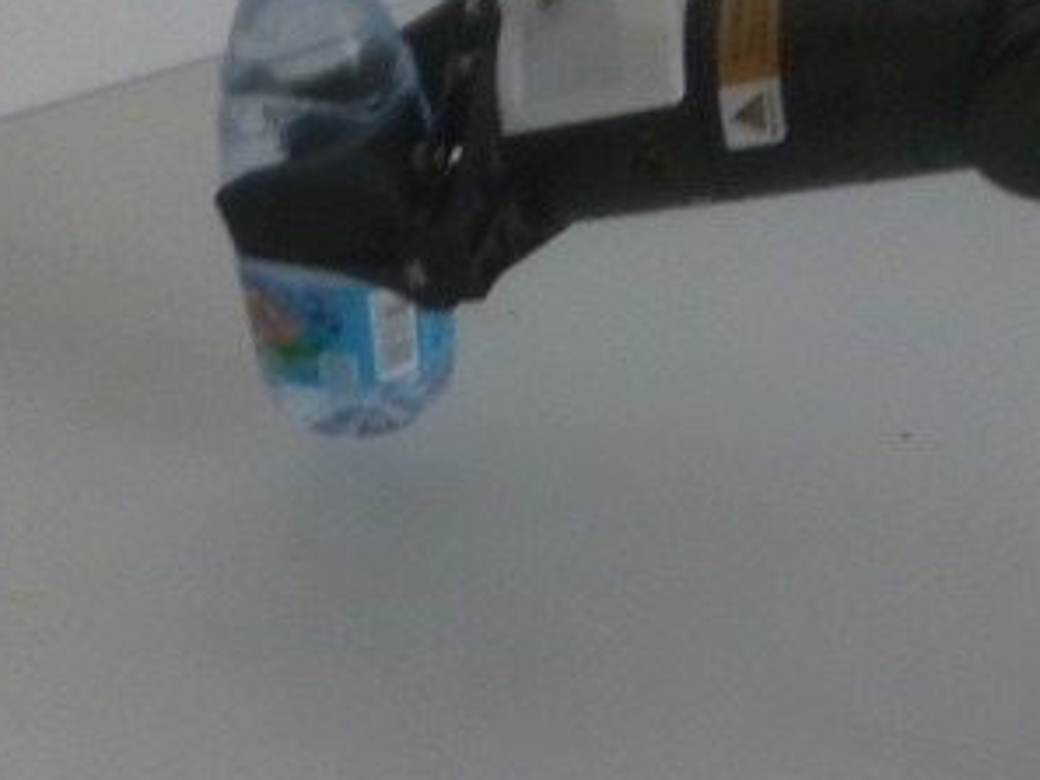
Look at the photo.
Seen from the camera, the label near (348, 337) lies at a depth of 463 millimetres.
